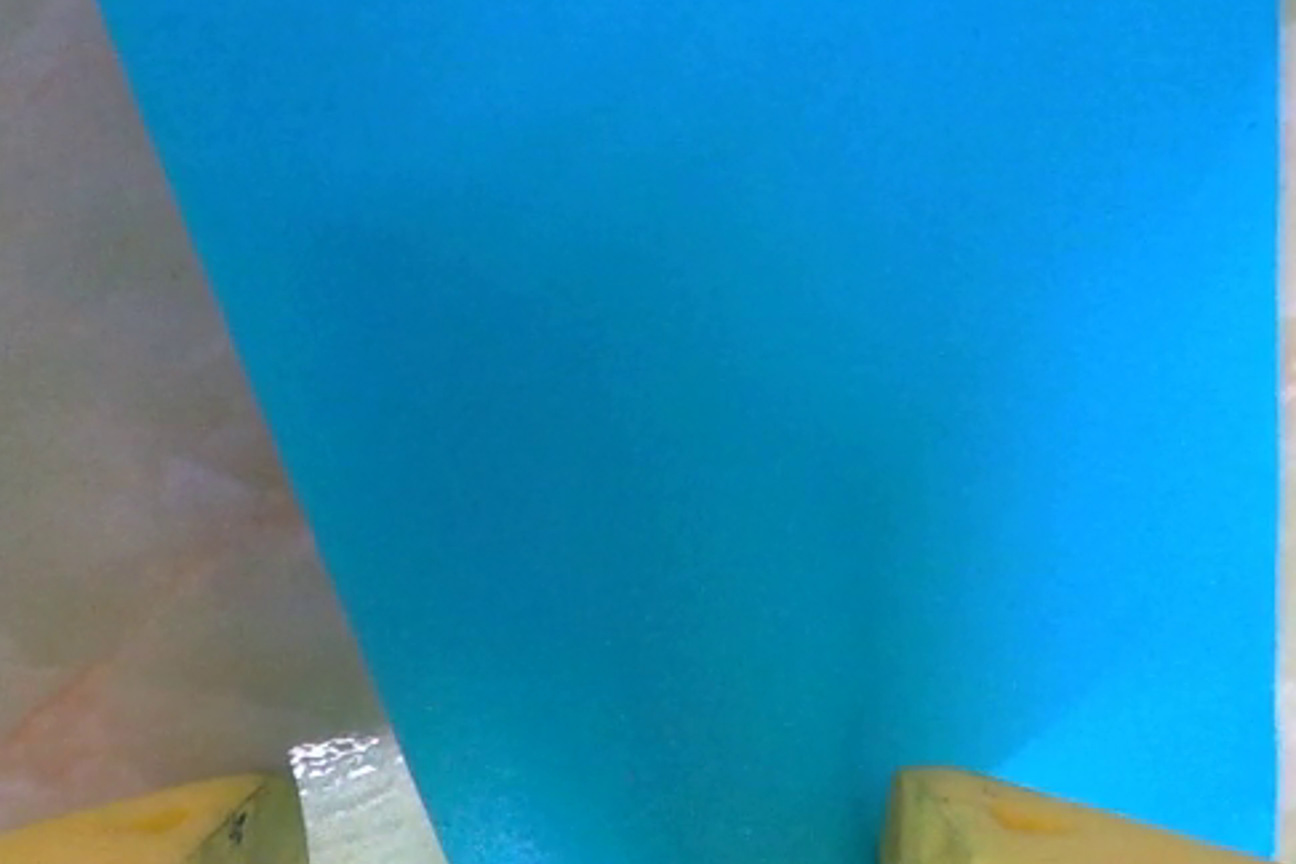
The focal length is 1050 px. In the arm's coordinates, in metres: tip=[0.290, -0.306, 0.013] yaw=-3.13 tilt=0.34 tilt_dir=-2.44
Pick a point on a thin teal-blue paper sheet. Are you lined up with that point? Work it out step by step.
Thin teal-blue paper sheet: pixel (726, 198)
Spot straight below the gripper: (582, 750)
Error right in the image ≈ 0.010 m
Error up in the image ≈ 0.049 m
Image right, in the arm's axes = (cos(yaw), sin(yaw)) = (cos(-3.13), sin(-3.13)) = (-1.000, -0.012)
Image up, in the arm's axes = (-sin(yaw), cos(yaw)) = (0.012, -1.000)
Move = error right × image right + error up × image up = 0.010 × (-1.000, -0.012) + 0.049 × (0.012, -1.000) = (-0.009, -0.049) m
Target = tip + move = (0.290, -0.306) + (-0.009, -0.049) = (0.281, -0.355) m
Length of the move = √((-0.009)² + (-0.049)²) = 0.050 m
Lined up (within 0.02 m)? 0.050 ≥ 0.02, so no
